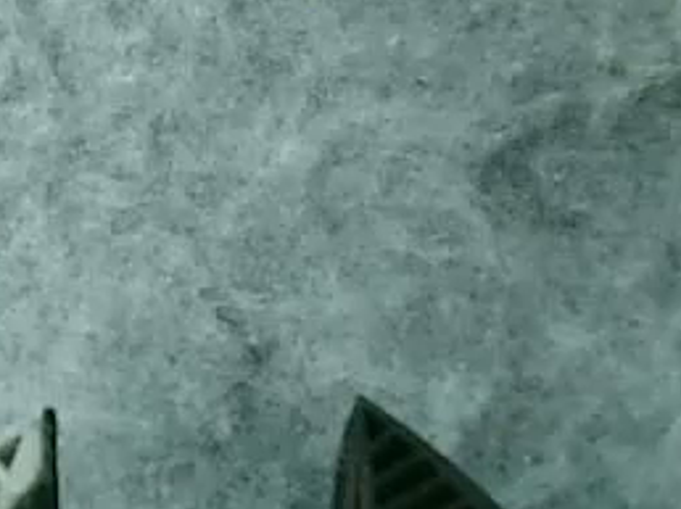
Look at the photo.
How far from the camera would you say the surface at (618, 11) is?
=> Somewhere near 15.8 centimetres.
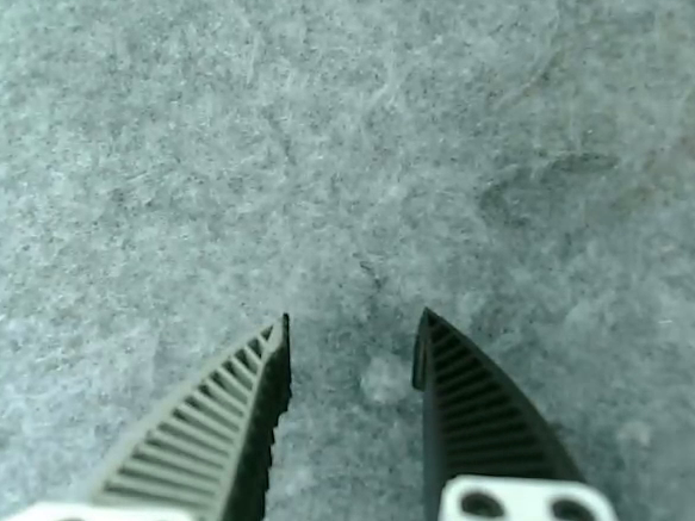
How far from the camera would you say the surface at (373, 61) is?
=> Somewhere near 15.7 centimetres.
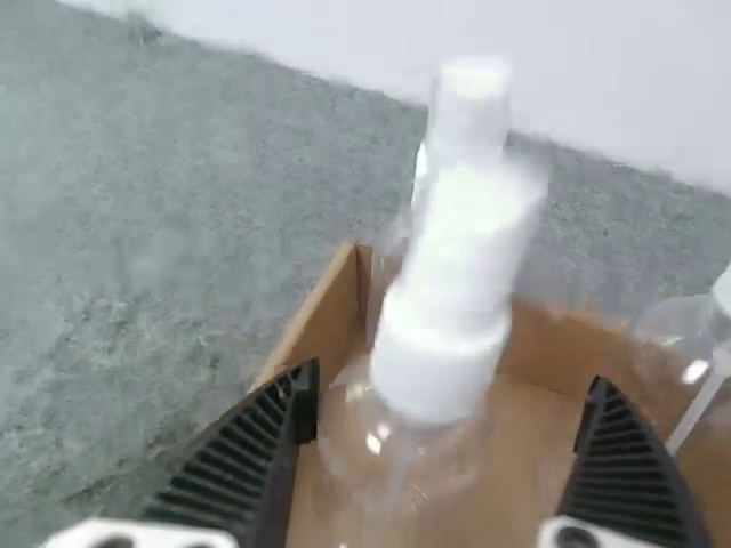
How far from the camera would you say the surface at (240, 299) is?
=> Somewhere near 32.3 centimetres.
